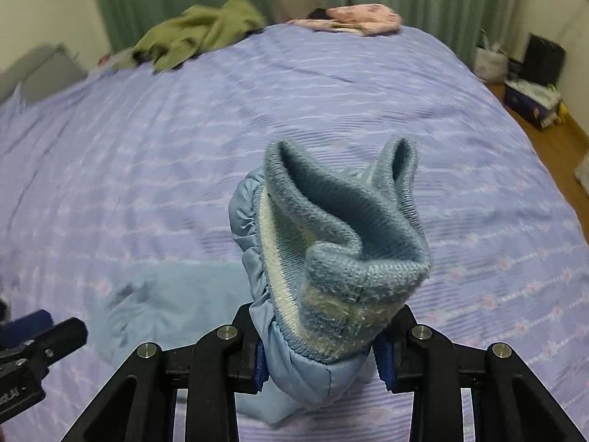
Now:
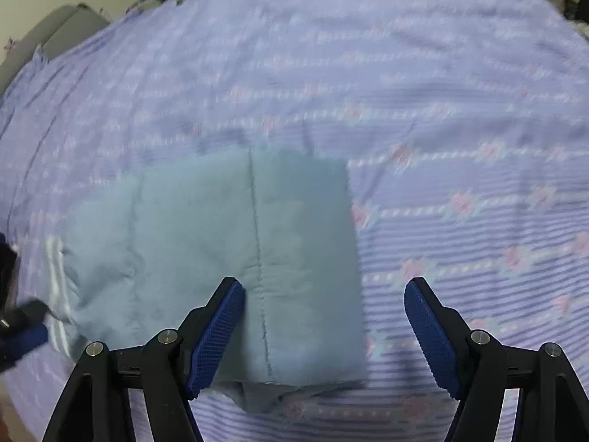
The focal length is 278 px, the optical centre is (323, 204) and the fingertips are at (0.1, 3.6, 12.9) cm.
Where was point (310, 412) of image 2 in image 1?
[307, 426]
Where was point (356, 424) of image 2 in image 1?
[338, 429]
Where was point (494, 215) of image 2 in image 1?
[420, 291]
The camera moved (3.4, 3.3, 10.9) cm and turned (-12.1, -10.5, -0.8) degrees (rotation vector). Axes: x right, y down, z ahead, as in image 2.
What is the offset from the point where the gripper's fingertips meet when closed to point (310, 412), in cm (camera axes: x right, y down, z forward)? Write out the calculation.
Match in image 1: (307, 426)
Lens distortion: too large to triangulate
Estimated depth ≈ 15.2 cm
Right of the camera ≈ -0.9 cm
Down from the camera ≈ 14.4 cm
From the fingertips = (right, down, depth) − fingertips = (-0.9, 14.4, 15.2) − (0.1, 3.6, 12.9) = (-1.0, 10.8, 2.3) cm
Between the fingers? no
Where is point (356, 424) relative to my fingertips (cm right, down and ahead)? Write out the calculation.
Match in image 1: (338, 429)
Lens distortion: too large to triangulate
Estimated depth ≈ 14.2 cm
Right of the camera ≈ 2.2 cm
Down from the camera ≈ 14.8 cm
From the fingertips = (right, down, depth) − fingertips = (2.2, 14.8, 14.2) − (0.1, 3.6, 12.9) = (2.1, 11.2, 1.3) cm
Between the fingers? no
